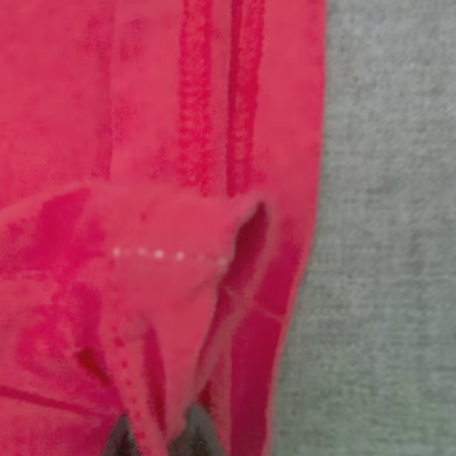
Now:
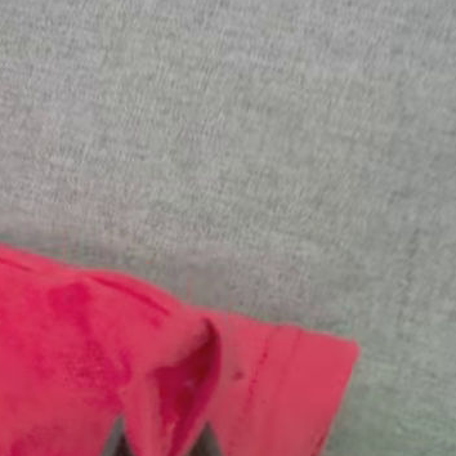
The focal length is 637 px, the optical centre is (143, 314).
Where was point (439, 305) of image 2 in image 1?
out of view
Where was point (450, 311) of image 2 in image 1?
out of view
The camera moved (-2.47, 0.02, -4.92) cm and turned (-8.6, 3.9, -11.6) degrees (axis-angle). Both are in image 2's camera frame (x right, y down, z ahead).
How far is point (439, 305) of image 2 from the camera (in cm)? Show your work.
In image 1: out of view, so can't triangulate
Estimated depth ≈ 15.0 cm
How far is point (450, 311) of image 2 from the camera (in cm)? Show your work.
In image 1: out of view, so can't triangulate
Estimated depth ≈ 15.0 cm
